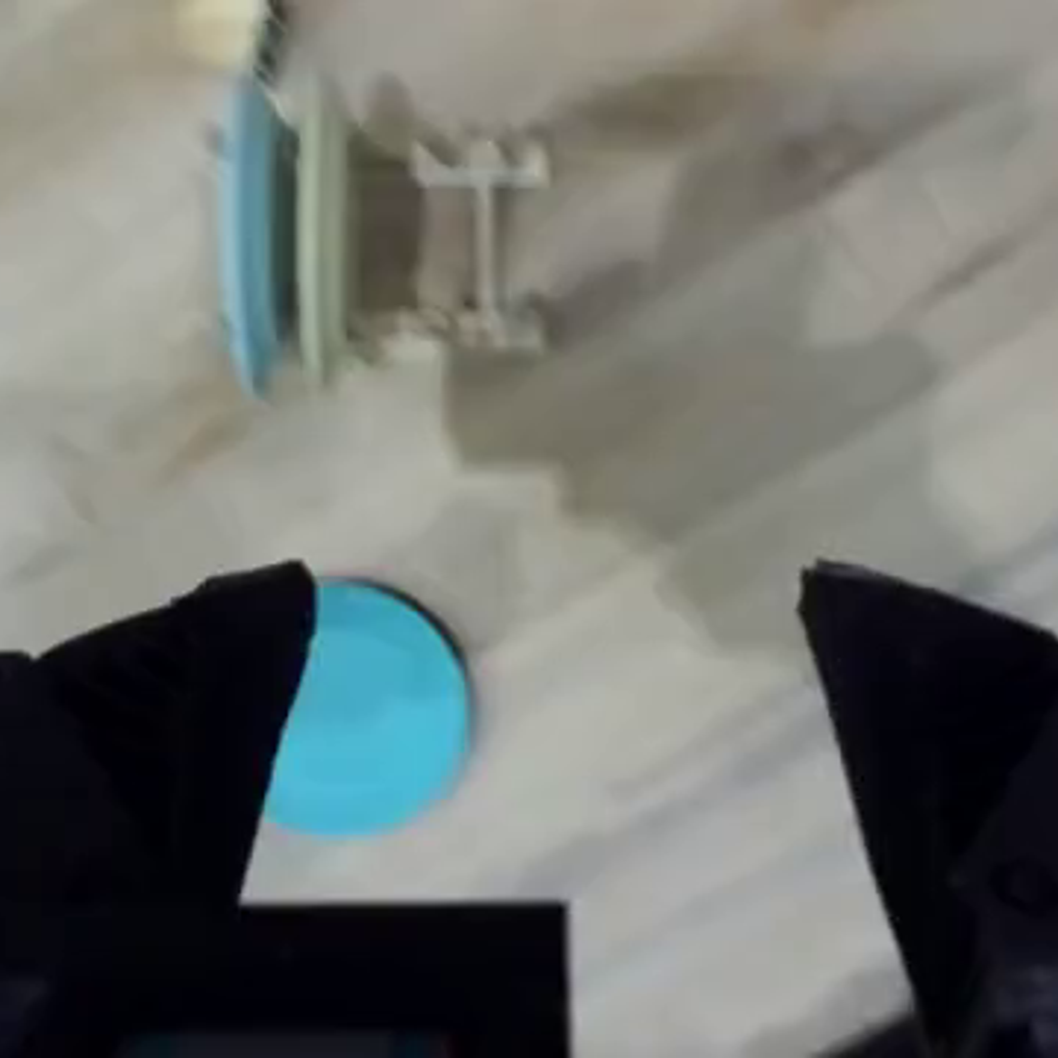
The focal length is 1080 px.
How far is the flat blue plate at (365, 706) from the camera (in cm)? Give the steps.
Real span ≈ 11.1 cm
Edges: (353, 836), (408, 598)
Span in pixels = √((408 − 353)² + (836 − 598)²) = 244 px
Distance from the camera = focal length × real span / span in pixels = 1080 × 11.1 / 244 = 49.1 cm
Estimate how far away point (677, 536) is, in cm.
45.4
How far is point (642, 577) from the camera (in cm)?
45.7
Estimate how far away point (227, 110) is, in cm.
32.9
